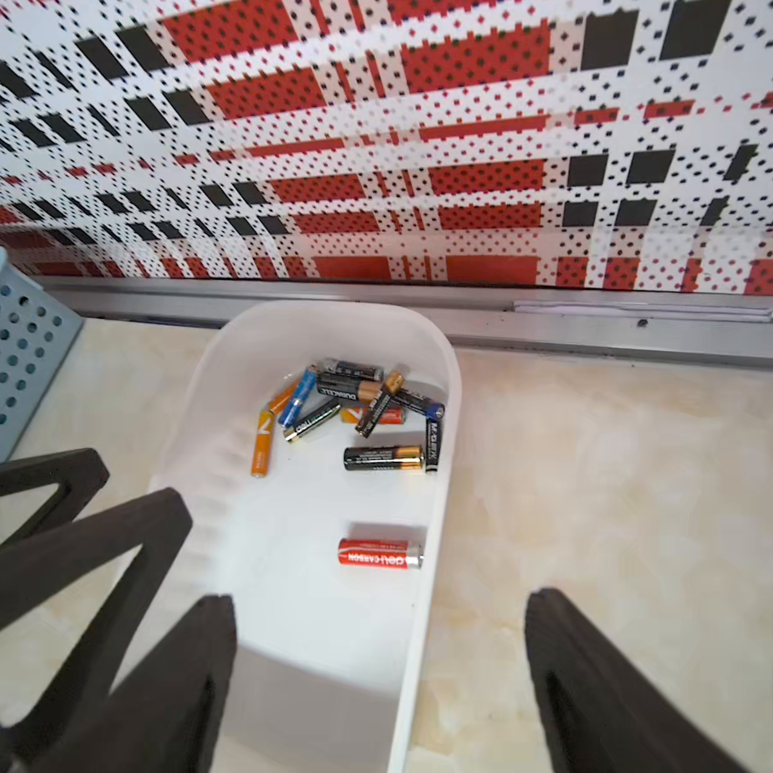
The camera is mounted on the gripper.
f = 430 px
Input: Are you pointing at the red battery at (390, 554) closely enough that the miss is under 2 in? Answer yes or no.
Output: No.
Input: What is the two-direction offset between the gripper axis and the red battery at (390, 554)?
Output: Shift 0.7 cm to the right and 10.5 cm down.
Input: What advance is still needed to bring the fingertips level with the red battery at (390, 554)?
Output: It's 11.8 cm.
